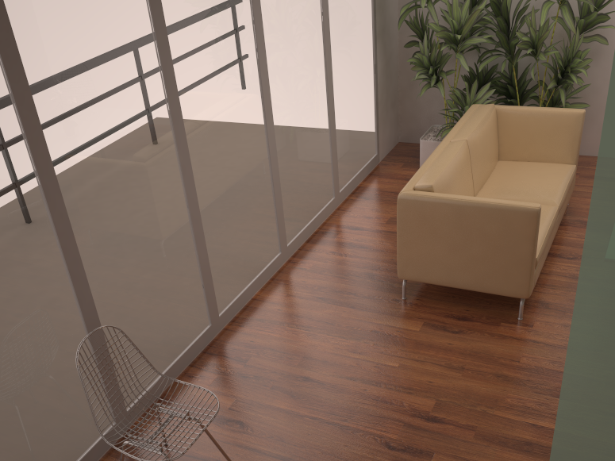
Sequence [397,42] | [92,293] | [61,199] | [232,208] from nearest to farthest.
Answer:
[61,199] < [92,293] < [232,208] < [397,42]

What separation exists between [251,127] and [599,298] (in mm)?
3110

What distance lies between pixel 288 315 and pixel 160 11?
2.11 m

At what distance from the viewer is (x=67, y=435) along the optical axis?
11.3 ft

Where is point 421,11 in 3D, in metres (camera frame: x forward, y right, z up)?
(6.91, 1.05, 2.01)

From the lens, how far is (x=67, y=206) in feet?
10.8

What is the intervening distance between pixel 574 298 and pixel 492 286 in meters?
0.63

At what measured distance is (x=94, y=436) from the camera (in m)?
3.64

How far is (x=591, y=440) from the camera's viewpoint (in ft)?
7.40

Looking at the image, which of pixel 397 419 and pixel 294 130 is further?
pixel 294 130

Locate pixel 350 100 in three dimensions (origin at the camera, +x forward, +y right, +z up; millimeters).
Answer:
(6229, 362, 1100)

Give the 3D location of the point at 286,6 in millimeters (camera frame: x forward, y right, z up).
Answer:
(5010, -146, 1508)

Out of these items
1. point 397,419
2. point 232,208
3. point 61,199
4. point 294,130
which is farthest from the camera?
point 294,130

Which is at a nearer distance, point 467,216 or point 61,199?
point 61,199

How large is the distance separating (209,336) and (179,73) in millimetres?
1675

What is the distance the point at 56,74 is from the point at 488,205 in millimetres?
2541

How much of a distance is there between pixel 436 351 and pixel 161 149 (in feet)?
6.71

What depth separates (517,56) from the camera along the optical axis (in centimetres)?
625

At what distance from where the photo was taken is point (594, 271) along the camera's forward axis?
2.01 metres

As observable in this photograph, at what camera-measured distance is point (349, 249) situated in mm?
5605

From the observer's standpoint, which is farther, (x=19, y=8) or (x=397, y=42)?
(x=397, y=42)

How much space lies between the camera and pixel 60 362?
3.35m

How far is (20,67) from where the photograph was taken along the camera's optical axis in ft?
9.76
